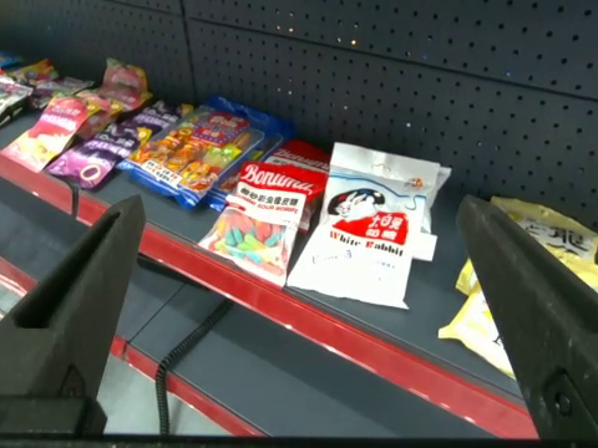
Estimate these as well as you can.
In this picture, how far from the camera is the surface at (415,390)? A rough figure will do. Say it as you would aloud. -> Four hundred sixty-two millimetres.
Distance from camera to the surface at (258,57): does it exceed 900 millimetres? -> No.
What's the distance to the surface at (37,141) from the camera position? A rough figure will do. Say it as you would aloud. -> Six hundred seventy-eight millimetres.
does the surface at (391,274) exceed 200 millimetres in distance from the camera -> Yes.
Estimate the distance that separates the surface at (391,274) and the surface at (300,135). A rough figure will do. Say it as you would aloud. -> Three hundred thirty-seven millimetres.
